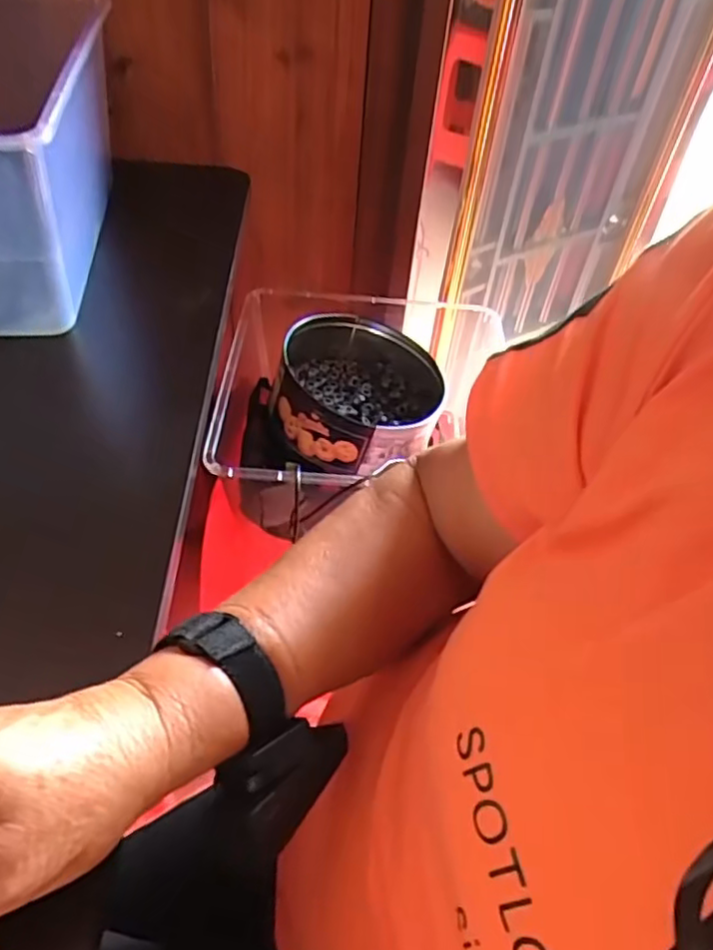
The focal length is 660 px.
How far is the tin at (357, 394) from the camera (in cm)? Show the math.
Edges: (270, 395), (444, 395)
Physical size ~ 19.2 cm
Size in the image = 444 - 270 = 174 px
Distance from the camera = focal length * physical size / size in the image = 660 * 19.2 / 174 = 72.8 cm
